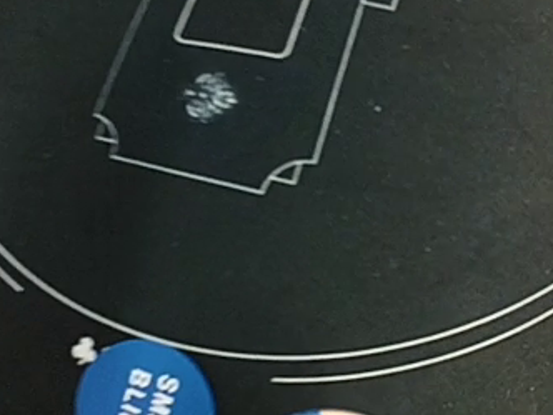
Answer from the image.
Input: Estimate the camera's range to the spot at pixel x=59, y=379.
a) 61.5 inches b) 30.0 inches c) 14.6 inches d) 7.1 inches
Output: d) 7.1 inches
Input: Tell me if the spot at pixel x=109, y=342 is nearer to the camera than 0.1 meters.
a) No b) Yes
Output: a) No
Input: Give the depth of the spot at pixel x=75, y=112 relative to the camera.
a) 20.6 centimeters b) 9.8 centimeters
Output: a) 20.6 centimeters
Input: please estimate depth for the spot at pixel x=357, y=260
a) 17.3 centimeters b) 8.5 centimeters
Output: a) 17.3 centimeters
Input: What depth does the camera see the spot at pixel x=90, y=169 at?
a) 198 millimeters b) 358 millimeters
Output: a) 198 millimeters
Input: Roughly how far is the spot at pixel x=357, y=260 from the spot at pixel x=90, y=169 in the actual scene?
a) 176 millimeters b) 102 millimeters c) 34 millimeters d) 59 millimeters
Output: b) 102 millimeters
